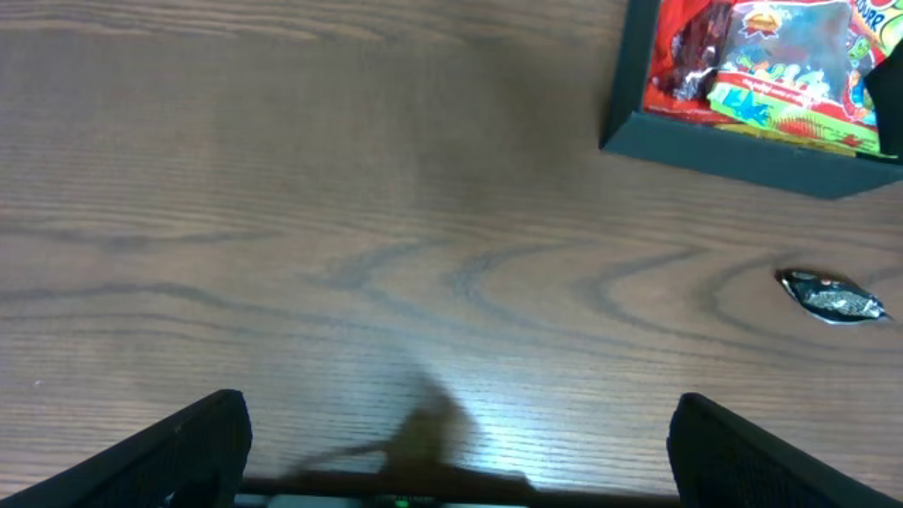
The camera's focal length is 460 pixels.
In the left-right direction, how far is the box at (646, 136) from the fingers? 14.7 cm right
How far away along the pointing direction is the box from the gripper fingertips? around 28.2 cm
